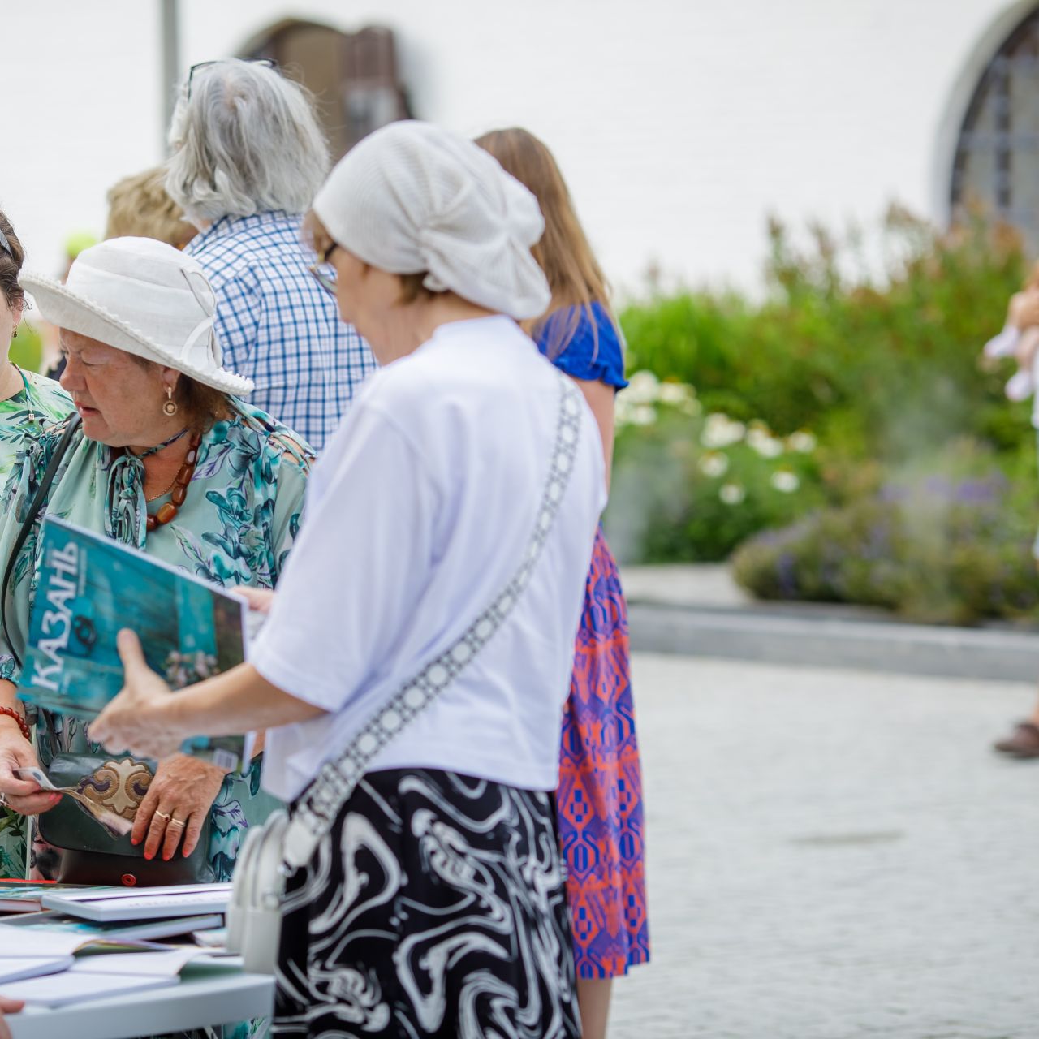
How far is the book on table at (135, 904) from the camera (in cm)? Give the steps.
Endpoints: (42, 907), (230, 900)
Real span: about 24.7 cm
Span in the image = sqrt((230 - 42)^2 + (907 - 900)^2) = 188 px
Focal length: about 3750 px
Depth = focal length * real span / span in the image = 3750 * 24.7 / 188 = 492.7 cm
